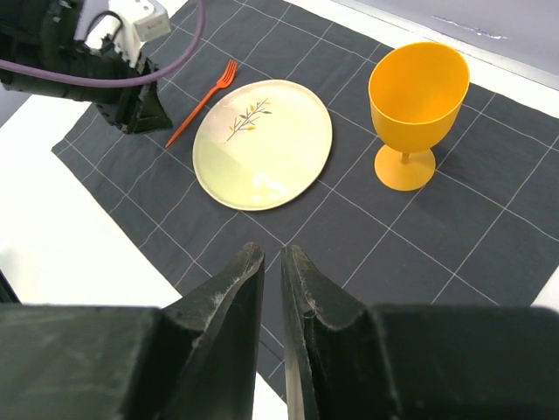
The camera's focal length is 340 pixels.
Operator: How far apart are the fingertips and the plate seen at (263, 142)? Reply in plain English.
Robot: 0.370 meters in a straight line.
Operator: Operator question: is the placemat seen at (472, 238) on the right of the gripper?
Robot: yes
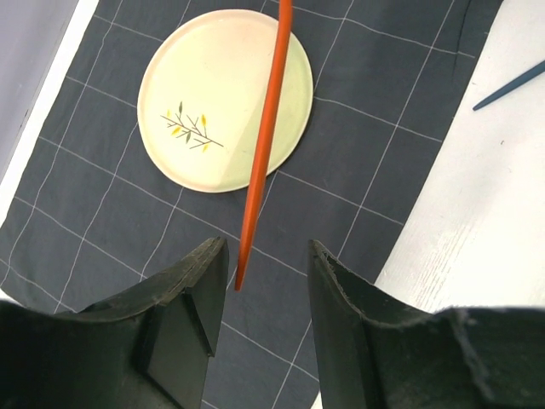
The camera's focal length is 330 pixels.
Operator: How far apart are the fingertips and the plate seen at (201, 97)? Reply in plain English.
Robot: 0.287 meters in a straight line.
